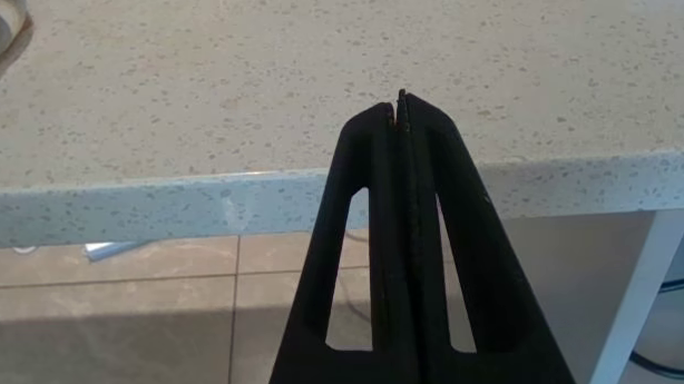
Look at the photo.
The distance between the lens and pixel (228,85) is 32.5 cm.
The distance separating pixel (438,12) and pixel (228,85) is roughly 11.6 cm.
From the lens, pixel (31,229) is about 29.7 cm away.
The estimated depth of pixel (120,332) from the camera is 121.8 cm.
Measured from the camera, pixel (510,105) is 31.3 cm away.
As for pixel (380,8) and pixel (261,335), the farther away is pixel (261,335).
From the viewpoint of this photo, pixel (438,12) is 36.3 cm away.
